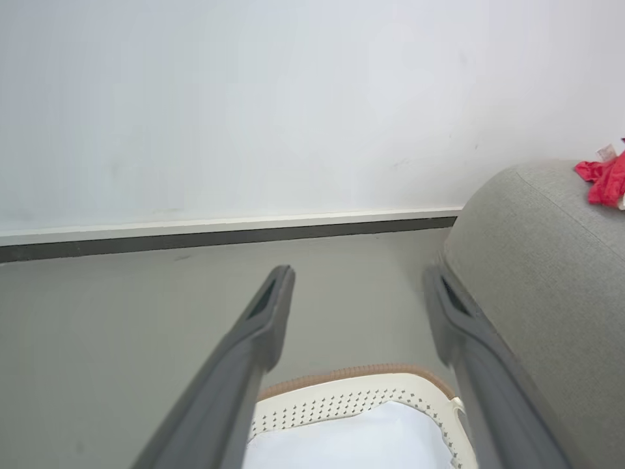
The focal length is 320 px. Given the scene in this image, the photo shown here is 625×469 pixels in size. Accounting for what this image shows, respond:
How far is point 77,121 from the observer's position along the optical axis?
0.530 meters

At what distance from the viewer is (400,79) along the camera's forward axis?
599 millimetres

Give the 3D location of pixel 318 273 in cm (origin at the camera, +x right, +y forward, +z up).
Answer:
(1.6, 71.5, -8.9)

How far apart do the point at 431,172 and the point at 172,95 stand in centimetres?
57.0

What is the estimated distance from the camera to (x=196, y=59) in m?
0.513

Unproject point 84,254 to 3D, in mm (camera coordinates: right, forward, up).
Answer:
(-453, 677, -40)

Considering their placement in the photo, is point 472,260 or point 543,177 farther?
point 472,260

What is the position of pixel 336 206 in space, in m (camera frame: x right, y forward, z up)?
(0.059, 0.762, 0.067)

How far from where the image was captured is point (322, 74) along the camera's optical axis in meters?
0.565

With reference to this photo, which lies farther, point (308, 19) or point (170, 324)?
point (170, 324)

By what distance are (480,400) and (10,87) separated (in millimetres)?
669

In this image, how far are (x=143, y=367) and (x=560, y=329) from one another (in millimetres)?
631

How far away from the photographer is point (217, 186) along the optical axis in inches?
25.94

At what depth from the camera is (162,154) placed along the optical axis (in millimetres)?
595

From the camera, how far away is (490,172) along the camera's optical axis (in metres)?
0.802

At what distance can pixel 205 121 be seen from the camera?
575mm

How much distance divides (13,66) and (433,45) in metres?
0.652

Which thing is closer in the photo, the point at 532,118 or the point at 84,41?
the point at 84,41

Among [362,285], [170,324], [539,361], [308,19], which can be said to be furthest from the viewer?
[362,285]

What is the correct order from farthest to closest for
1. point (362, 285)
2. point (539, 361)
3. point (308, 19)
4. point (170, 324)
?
1. point (362, 285)
2. point (170, 324)
3. point (308, 19)
4. point (539, 361)

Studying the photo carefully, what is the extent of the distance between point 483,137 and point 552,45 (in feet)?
0.735

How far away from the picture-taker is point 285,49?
52.8 centimetres

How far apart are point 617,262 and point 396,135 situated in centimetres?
45.9
